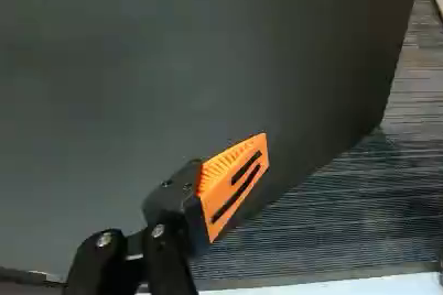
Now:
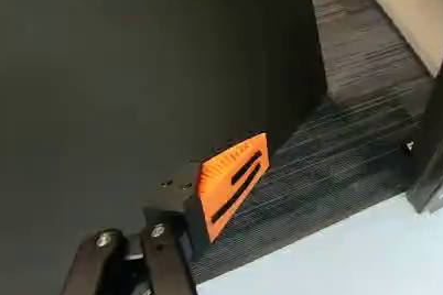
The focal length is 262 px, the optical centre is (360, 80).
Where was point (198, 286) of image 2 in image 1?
[201, 292]
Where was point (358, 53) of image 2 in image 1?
[422, 93]
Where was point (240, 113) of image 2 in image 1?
[298, 134]
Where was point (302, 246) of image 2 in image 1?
[314, 291]
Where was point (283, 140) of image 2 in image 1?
[322, 163]
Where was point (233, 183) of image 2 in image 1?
on the gripper
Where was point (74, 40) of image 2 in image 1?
[182, 42]
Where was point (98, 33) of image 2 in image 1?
[206, 40]
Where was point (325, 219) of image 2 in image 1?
[345, 270]
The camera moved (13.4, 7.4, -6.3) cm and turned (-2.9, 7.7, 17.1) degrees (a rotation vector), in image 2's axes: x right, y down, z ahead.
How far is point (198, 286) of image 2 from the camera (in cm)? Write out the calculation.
Match in image 1: (201, 292)
Lens distortion: too large to triangulate
Depth ≈ 77.1 cm
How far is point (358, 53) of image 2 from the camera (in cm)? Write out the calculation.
Match in image 1: (422, 93)
Lens distortion: small
With the camera's turn undone = (422, 93) rotated by (2.9, -7.7, -17.1) degrees = (385, 67)
Parallax in x = 385 - 358 = 27 px
Pixels from centre = 385 - 360 = 25 px
Depth = (focal length · move right - pixels from centre · move ahead) / parallax = (262 · 13.4 - 25 · (-6.3)) / 27 = (3510.8 - (-157.5)) / 27 = 3668.3 / 27 = 135.9 cm
